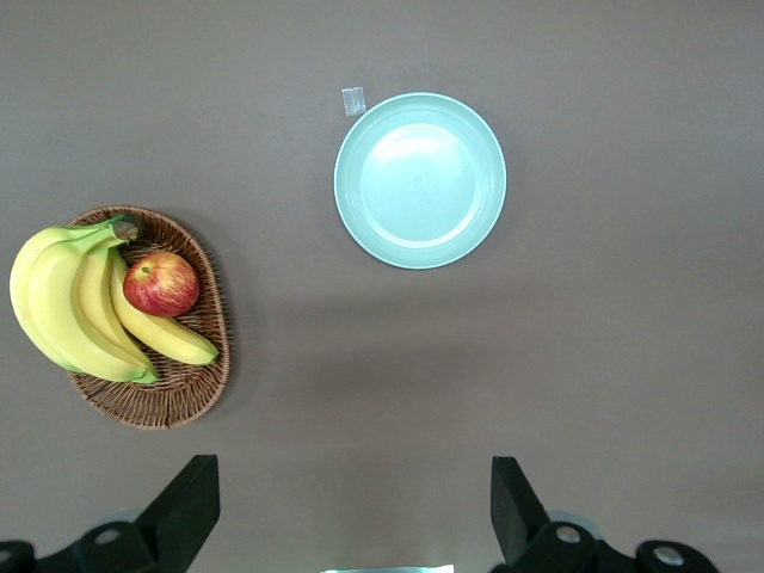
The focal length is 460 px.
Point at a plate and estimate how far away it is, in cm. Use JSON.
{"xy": [420, 170], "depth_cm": 54.5}
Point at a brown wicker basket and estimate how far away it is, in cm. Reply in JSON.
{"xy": [186, 390], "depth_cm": 59.1}
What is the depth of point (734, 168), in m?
0.554
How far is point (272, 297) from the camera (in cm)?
57.7
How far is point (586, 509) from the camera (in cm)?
64.6
